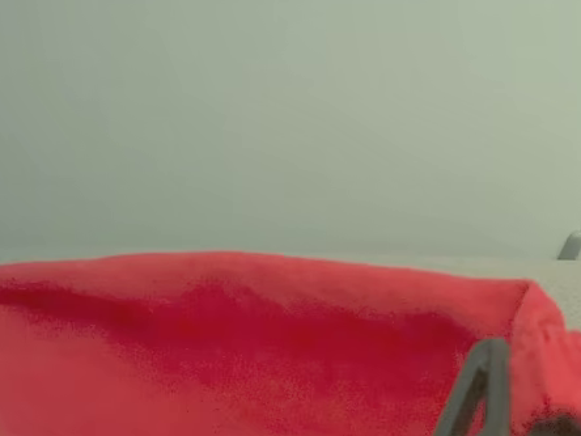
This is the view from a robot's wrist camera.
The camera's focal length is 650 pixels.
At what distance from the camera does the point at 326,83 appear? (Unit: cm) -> 71 centimetres
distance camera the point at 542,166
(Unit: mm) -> 901 millimetres
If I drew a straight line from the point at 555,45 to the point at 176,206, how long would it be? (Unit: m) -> 0.49 metres
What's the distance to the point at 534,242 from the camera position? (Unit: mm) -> 987 millimetres
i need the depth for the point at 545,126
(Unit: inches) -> 34 inches
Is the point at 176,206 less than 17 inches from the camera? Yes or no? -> no
